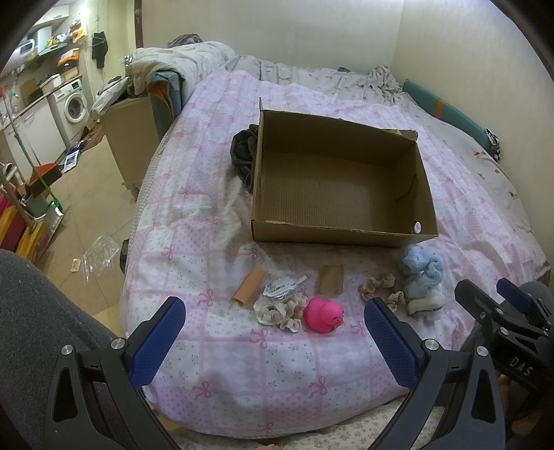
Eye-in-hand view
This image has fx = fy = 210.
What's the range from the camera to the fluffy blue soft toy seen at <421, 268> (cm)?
23.5 centimeters
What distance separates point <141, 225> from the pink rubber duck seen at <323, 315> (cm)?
34.7 centimeters
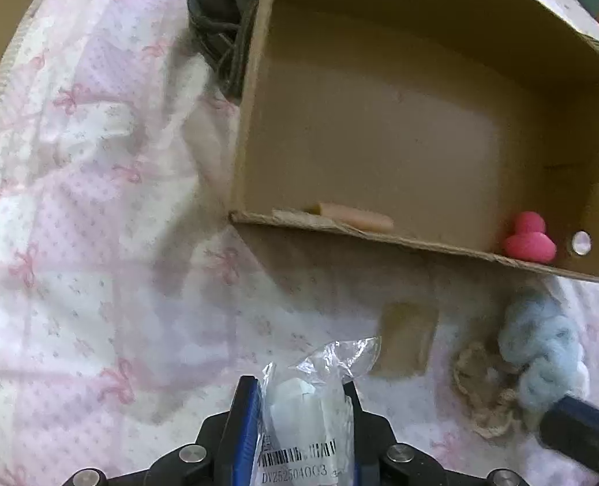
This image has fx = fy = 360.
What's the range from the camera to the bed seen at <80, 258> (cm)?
17.4 centimeters
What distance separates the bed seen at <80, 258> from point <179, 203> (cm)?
6.7 centimeters
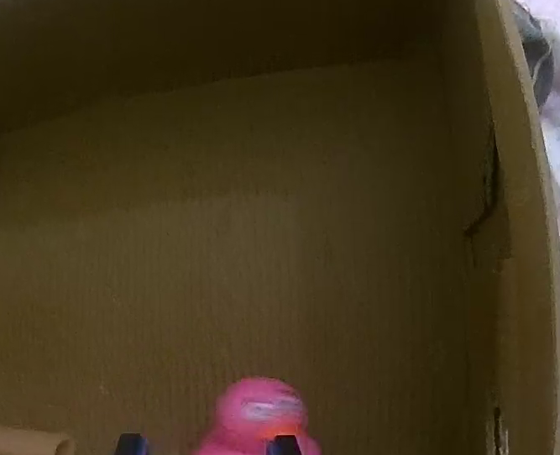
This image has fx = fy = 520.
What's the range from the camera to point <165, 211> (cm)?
22.2 centimeters
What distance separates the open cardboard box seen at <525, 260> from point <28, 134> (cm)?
24.2 centimeters
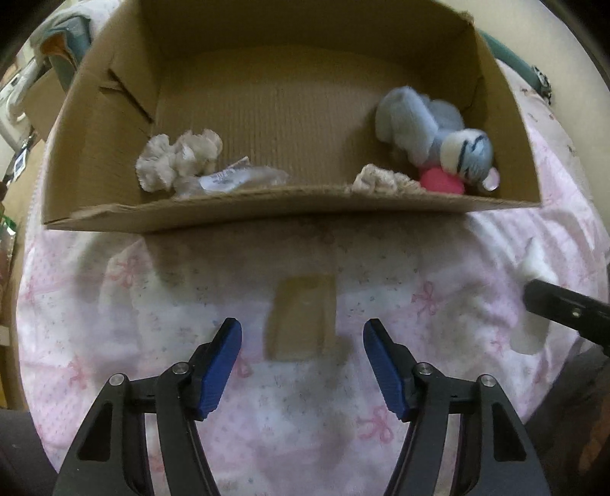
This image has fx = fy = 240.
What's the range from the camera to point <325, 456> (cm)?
9.8 centimeters
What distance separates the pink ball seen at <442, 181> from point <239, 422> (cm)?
20.2 centimeters
